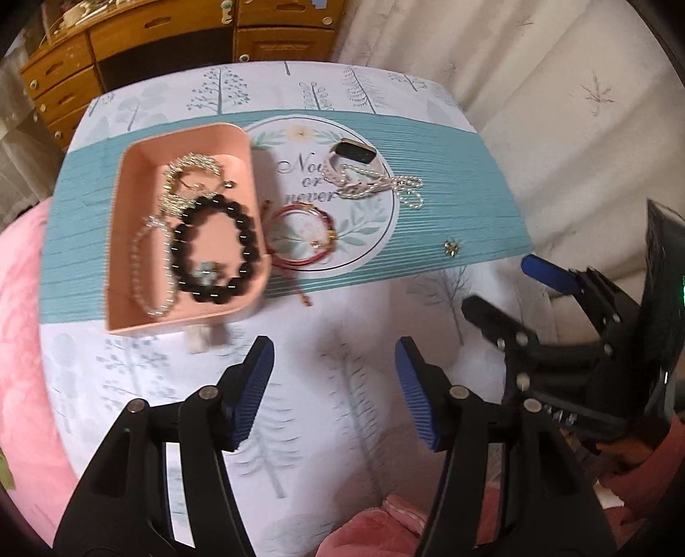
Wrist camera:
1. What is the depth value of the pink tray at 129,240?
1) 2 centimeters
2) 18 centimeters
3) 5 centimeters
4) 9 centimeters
2)
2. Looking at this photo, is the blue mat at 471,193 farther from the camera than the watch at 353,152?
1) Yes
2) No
1)
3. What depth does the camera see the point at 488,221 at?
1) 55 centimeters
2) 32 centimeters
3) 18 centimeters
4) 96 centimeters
2)
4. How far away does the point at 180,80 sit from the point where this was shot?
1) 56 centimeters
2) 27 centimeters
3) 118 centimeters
2)
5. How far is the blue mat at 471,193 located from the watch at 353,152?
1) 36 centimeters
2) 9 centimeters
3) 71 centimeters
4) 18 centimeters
4)
